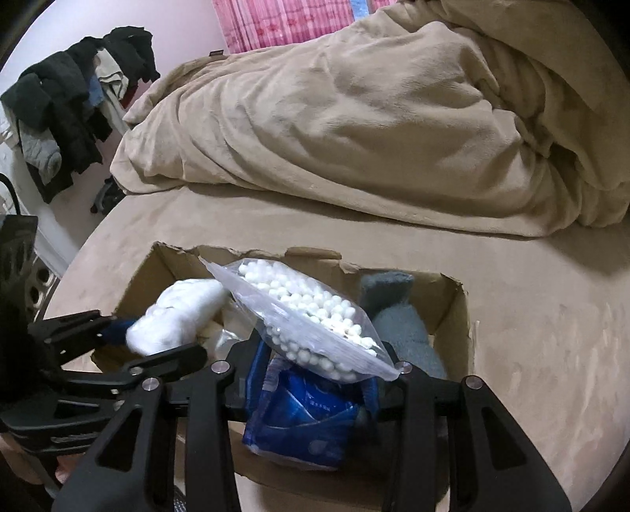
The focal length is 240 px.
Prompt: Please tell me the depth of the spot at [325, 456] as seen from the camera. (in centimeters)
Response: 9.3 cm

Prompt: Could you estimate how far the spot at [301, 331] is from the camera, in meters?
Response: 0.080 m

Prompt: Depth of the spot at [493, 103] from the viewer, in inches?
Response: 6.2 in

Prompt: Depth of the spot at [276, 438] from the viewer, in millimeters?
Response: 96 mm

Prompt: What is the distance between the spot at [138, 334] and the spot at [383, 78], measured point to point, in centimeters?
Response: 28.4 cm

